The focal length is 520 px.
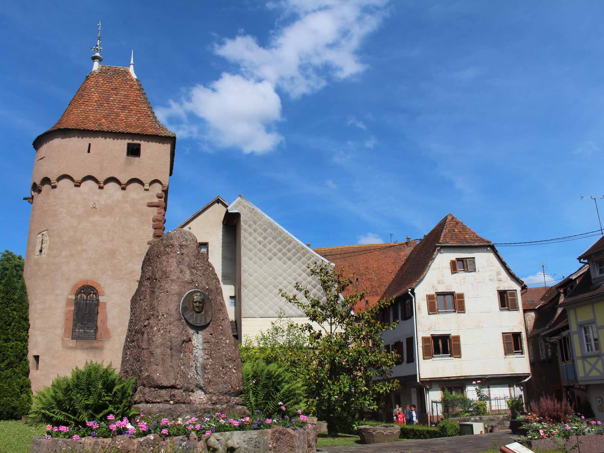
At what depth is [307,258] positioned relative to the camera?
27.4 metres

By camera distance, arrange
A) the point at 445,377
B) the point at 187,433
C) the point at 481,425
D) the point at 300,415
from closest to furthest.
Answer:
the point at 187,433, the point at 300,415, the point at 481,425, the point at 445,377

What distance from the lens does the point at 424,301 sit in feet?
94.4

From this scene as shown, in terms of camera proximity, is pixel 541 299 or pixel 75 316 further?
pixel 541 299

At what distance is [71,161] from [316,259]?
12605 mm

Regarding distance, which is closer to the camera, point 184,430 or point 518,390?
point 184,430

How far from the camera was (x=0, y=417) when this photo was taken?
60.4ft

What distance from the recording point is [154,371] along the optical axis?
8.99 metres

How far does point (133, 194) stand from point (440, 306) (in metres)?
17.2

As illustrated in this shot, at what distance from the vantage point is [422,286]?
2901cm

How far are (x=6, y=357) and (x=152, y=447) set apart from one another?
1459cm

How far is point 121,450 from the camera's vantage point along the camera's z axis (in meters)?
7.57

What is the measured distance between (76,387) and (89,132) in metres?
17.0

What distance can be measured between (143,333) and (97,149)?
1575cm

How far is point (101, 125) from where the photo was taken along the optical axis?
23273 millimetres

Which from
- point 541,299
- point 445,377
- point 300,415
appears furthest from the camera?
point 541,299

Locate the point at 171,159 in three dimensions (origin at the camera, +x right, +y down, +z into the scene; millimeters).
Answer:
(-6409, -3324, 25777)

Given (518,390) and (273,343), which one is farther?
(518,390)

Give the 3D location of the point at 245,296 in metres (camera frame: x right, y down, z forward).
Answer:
(-2.76, 3.44, 25.82)

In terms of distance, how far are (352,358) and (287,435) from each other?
27.1 feet

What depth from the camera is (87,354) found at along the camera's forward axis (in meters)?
20.1

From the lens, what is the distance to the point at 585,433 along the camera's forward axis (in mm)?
11260

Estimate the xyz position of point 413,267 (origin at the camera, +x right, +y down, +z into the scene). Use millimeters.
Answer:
(6828, 2520, 32040)
